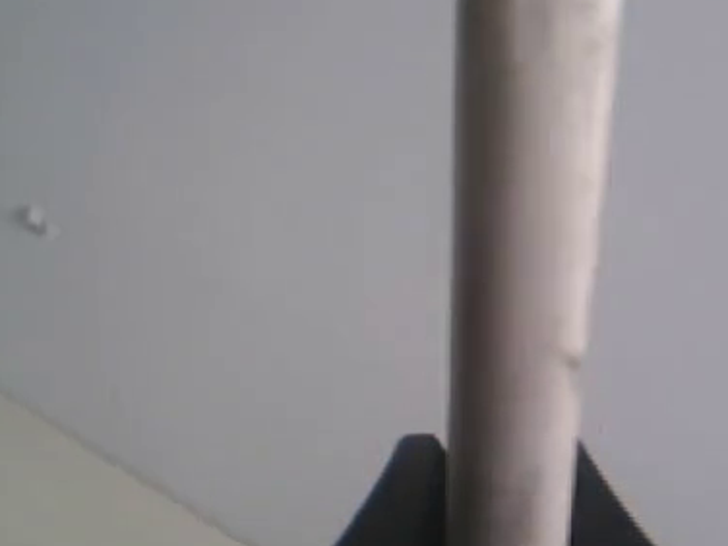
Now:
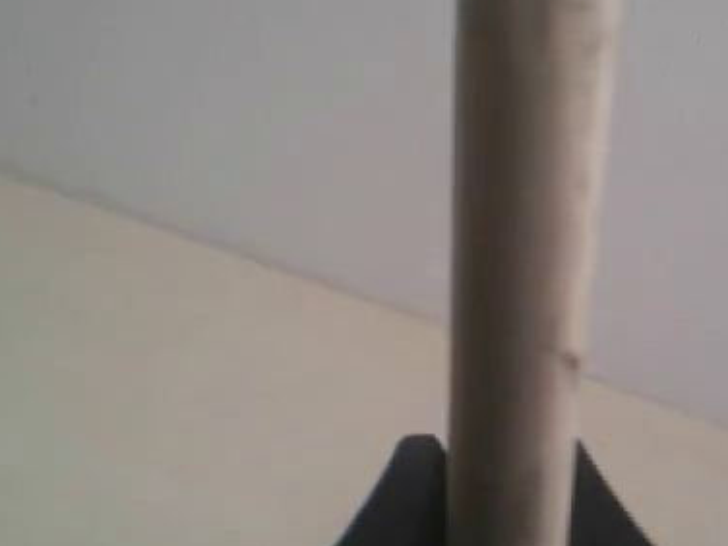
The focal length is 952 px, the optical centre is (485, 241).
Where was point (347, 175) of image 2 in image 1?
[322, 507]
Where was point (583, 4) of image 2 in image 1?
moved
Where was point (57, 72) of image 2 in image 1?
[123, 397]
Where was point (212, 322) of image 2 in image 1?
out of view
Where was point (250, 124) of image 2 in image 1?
[253, 456]
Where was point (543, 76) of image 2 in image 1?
moved
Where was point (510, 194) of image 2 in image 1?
moved
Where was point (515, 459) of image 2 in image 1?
moved
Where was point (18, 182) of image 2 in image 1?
[83, 474]
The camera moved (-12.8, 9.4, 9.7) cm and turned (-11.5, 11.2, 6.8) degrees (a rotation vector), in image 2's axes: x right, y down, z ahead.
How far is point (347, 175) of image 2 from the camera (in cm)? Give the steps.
Same point in image 1: (322, 507)
Lens distortion: small
Without the rotation = (322, 507) rotated by (11.5, -11.2, -6.8) degrees = (154, 346)
Shift in x = 154 - 347 = -193 px
Pixels from centre = 154 - 485 = -331 px
Depth = (focal length * move right - pixels from centre * move ahead) / shift = (952 * (-12.8) - (-331) * 9.7) / (-193) = (-12185.6 - (-3210.7)) / (-193) = -8974.9 / (-193) = 46.5 cm
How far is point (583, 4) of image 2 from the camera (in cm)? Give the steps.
Same point in image 1: it moved, so can't triangulate
Depth by eye ~ 6.9 cm
